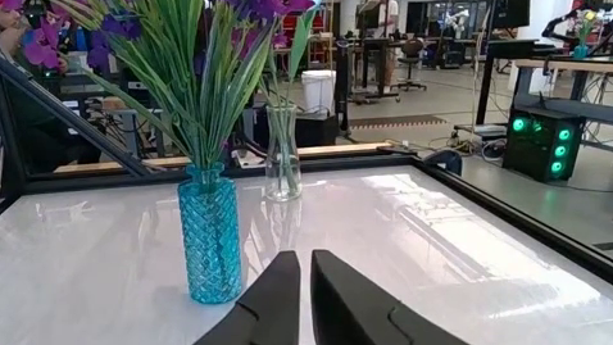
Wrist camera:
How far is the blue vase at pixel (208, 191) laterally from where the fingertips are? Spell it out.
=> left: six centimetres
